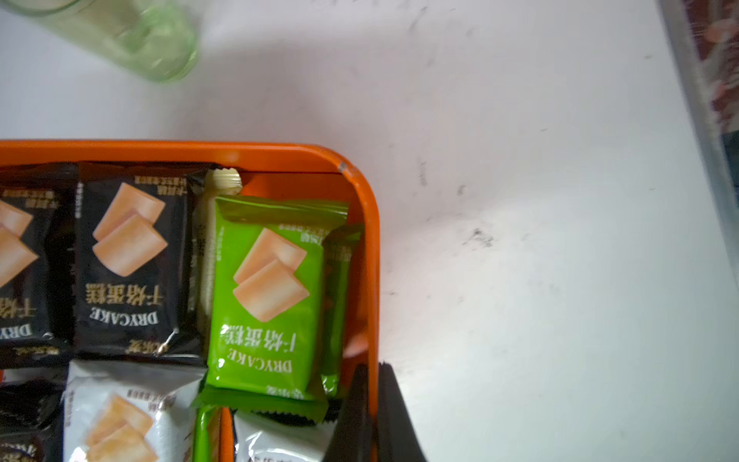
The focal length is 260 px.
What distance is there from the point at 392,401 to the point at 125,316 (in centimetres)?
12.6

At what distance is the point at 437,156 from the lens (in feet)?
0.669

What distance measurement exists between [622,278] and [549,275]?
5.9 centimetres

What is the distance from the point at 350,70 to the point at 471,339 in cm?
21.9

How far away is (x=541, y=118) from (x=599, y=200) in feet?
0.248

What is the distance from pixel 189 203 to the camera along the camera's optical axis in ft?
0.399

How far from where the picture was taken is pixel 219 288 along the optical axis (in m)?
0.111

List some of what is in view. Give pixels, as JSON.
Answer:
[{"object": "cookies", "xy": [263, 295]}]

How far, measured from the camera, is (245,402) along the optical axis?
0.109 meters

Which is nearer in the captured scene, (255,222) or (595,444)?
(255,222)

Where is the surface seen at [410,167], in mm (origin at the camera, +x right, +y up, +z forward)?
(32, 45, 203)

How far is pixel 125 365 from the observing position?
11.7 cm

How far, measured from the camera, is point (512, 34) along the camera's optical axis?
20.8 centimetres

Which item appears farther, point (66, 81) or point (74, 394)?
point (66, 81)

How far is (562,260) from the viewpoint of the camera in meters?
0.204

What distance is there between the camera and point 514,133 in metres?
0.206

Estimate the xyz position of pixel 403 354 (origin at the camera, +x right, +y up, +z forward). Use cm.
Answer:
(2.6, -9.1, 20.2)

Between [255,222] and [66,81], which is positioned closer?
[255,222]
